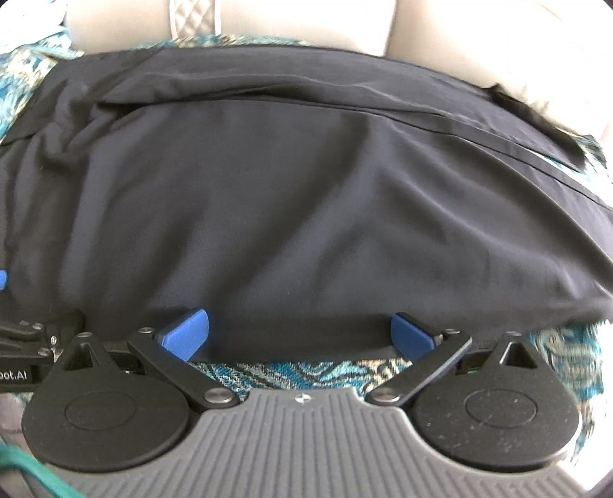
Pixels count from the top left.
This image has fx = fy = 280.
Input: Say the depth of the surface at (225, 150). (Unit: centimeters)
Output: About 19.3 cm
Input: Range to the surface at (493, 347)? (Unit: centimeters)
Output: About 7.6 cm
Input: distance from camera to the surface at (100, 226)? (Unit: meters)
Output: About 0.155 m
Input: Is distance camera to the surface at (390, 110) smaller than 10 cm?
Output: No
